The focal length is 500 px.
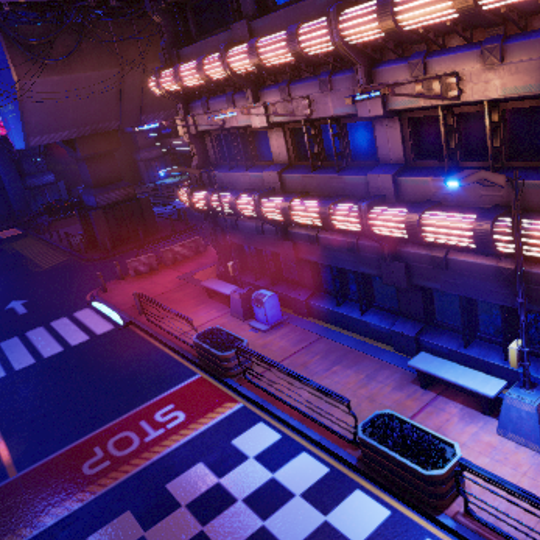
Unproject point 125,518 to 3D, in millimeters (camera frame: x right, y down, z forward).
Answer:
(-3065, 5396, 11605)

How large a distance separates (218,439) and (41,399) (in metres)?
7.53

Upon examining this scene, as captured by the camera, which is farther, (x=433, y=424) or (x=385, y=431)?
(x=433, y=424)

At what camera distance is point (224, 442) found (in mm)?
13172

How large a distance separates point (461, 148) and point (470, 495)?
741 cm

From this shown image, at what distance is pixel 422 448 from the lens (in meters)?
9.83

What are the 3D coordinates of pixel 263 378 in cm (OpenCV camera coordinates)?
(-8, 320, 1516)

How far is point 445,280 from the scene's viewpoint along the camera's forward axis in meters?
12.3

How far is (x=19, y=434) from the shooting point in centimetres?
1589

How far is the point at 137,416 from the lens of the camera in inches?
602

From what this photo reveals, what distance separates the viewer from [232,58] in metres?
14.8

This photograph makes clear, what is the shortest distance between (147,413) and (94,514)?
3592 millimetres

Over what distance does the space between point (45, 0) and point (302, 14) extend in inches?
693

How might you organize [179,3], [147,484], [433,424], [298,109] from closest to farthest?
[433,424] < [147,484] < [298,109] < [179,3]

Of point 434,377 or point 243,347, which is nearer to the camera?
point 434,377

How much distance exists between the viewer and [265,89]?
15.5m

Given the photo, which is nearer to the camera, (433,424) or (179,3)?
(433,424)

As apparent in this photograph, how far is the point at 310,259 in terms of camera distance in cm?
1689

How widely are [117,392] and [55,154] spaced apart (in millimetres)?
50573

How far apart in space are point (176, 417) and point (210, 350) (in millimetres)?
2189

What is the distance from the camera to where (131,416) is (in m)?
15.4

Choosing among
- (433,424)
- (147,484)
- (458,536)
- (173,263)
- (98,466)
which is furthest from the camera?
(173,263)

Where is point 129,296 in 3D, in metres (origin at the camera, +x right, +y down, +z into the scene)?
(-6.51, 1.17, 24.78)
